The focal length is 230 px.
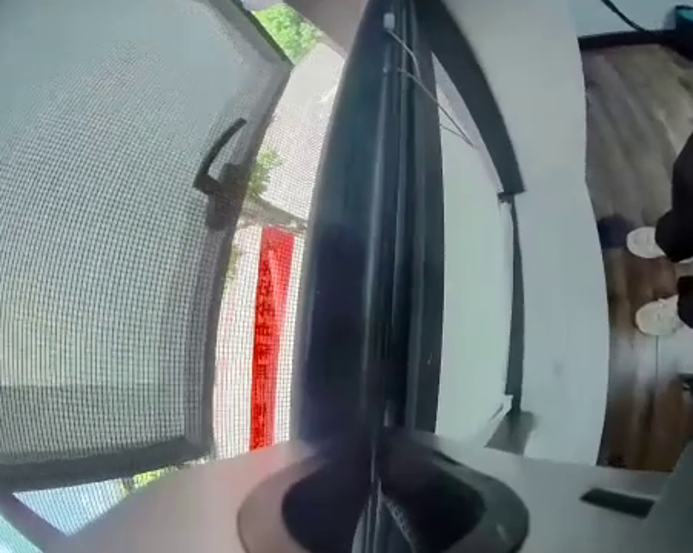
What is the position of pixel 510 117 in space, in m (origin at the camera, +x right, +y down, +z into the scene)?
(0.458, -0.490, 0.523)

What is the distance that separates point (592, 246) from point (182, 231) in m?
1.124

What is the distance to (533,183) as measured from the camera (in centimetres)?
73.3

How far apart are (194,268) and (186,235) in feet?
0.164

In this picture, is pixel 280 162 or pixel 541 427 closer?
pixel 280 162

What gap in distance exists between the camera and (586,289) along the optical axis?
54.6 cm

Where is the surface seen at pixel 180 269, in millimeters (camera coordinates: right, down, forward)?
(-246, -16, 317)

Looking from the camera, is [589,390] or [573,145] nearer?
[589,390]

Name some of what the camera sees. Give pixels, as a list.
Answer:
- red banner (269, 334)
- rail (374, 226)

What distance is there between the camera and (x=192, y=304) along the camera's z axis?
327 millimetres

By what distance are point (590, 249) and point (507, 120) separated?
52.9cm

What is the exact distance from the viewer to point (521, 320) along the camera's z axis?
2.231 feet

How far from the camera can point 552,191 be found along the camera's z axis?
2.287 feet

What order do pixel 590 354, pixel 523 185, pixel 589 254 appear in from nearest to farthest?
1. pixel 590 354
2. pixel 589 254
3. pixel 523 185

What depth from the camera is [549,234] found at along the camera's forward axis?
0.682 m

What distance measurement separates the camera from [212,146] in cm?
32.6

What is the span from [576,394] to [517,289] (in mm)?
431

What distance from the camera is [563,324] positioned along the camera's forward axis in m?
0.574
